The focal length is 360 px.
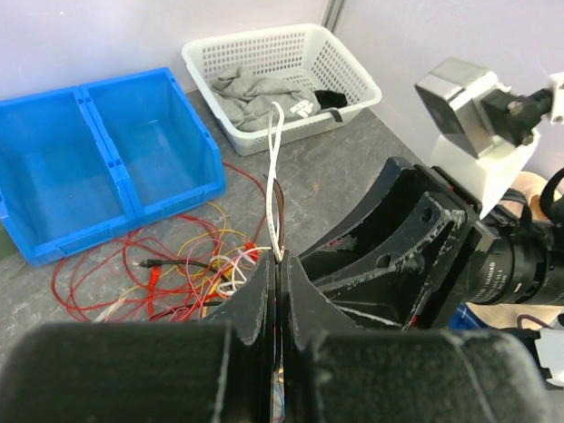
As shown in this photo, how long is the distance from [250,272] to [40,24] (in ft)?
1.60

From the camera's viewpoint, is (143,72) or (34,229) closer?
(34,229)

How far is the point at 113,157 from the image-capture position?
20.44 inches

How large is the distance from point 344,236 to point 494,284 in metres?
0.09

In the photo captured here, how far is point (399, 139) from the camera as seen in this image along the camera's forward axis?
0.83 m

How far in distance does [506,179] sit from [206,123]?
635mm

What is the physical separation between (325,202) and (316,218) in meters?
0.04

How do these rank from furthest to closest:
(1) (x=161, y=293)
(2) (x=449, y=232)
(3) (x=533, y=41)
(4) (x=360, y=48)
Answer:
(4) (x=360, y=48) > (3) (x=533, y=41) > (1) (x=161, y=293) > (2) (x=449, y=232)

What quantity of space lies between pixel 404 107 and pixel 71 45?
68.1 cm

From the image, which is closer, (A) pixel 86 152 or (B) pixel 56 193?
(B) pixel 56 193

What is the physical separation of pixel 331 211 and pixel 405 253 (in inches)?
19.93

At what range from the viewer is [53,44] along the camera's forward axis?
553mm

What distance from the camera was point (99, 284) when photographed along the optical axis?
0.53 m

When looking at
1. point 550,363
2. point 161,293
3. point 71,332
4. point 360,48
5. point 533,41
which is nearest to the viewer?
point 71,332

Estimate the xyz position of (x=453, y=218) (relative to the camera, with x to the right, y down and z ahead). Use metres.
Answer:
(0.083, 0.003, 0.170)

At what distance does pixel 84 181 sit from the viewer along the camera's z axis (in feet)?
2.00

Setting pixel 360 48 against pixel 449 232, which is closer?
pixel 449 232

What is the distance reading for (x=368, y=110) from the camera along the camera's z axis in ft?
2.82

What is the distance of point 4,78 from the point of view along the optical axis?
21.65 inches

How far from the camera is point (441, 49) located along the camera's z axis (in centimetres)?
70.7

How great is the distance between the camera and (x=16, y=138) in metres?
0.57

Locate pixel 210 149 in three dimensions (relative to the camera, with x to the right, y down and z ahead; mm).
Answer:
(-115, -100, 573)

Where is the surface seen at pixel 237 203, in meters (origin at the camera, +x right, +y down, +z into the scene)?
(-0.081, -0.014, 0.652)
